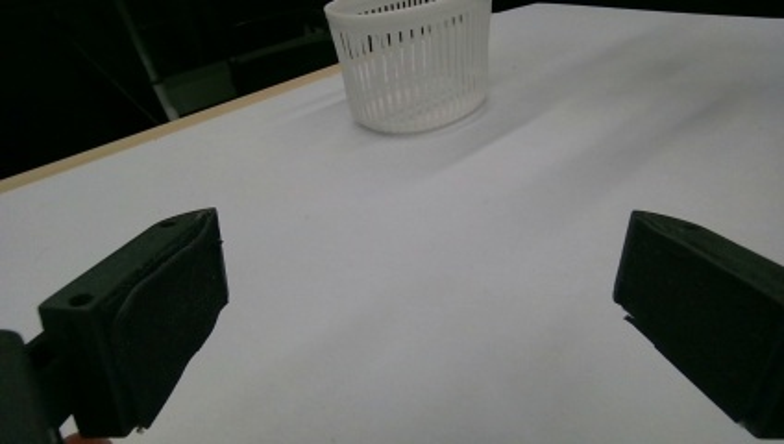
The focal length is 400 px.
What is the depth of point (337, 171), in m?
0.302
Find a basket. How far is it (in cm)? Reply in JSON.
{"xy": [413, 61], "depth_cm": 29.6}
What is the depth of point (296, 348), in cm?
18.0
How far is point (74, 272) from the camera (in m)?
0.240
